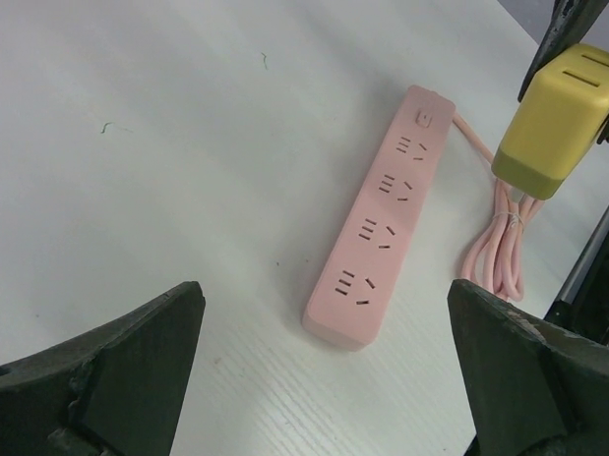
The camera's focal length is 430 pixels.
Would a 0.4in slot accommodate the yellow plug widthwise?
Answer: Nope
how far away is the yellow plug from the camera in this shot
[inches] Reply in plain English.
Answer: Depth: 5.3in.
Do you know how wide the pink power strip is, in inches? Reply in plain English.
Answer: I'd say 1.7in.
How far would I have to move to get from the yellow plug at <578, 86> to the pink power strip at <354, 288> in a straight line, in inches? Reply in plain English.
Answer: My estimate is 6.2in.
